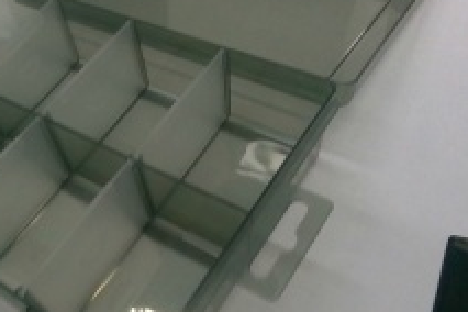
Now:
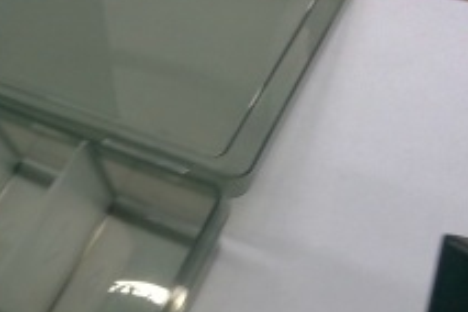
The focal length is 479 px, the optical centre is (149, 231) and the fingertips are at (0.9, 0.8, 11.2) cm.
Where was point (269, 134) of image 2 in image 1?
[369, 62]
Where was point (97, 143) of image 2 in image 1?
[232, 51]
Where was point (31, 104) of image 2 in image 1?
[173, 29]
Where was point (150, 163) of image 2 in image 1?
[277, 66]
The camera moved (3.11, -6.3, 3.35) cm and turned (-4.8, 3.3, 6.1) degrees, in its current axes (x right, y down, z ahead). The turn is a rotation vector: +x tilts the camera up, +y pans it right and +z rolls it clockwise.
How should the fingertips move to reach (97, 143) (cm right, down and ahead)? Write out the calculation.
Same point in image 1: (232, 51)
Lens distortion: small
With the camera's turn undone = (232, 51) rotated by (4.8, -3.3, -6.1) degrees = (184, -2)
Parallax in y = -2 - 143 = -145 px
Pixels from centre = -2 - 231 = -233 px
Depth = (focal length * move down - pixels from centre * move ahead) / parallax = (479 * (-6.3) - (-233) * 3.35) / (-145) = (-3017.7 - (-780.55)) / (-145) = -2237.15 / (-145) = 15.4 cm
Right of the camera = (x - centre x) * depth / focal length = (97 - 149) * 15.4 / 479 = -1.7 cm
Down from the camera = (y - centre y) * depth / focal length = (143 - 231) * 15.4 / 479 = -2.8 cm
From the fingertips = (right, down, depth) - fingertips = (-1.7, -2.8, 15.4) - (0.9, 0.8, 11.2) = (-2.6, -3.6, 4.2) cm
Between the fingers? no
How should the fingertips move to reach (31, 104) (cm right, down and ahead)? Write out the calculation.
Same point in image 1: (173, 29)
Lens distortion: small
With the camera's turn undone = (173, 29) rotated by (4.8, -3.3, -6.1) degrees = (121, -20)
Parallax in y = -20 - 104 = -124 px
Pixels from centre = -20 - 231 = -251 px
Depth = (focal length * move down - pixels from centre * move ahead) / parallax = (479 * (-6.3) - (-251) * 3.35) / (-124) = (-3017.7 - (-840.85)) / (-124) = -2176.85 / (-124) = 17.6 cm
Right of the camera = (x - centre x) * depth / focal length = (31 - 149) * 17.6 / 479 = -4.3 cm
Down from the camera = (y - centre y) * depth / focal length = (104 - 231) * 17.6 / 479 = -4.7 cm
From the fingertips = (right, down, depth) - fingertips = (-4.3, -4.7, 17.6) - (0.9, 0.8, 11.2) = (-5.2, -5.5, 6.4) cm
Between the fingers? no
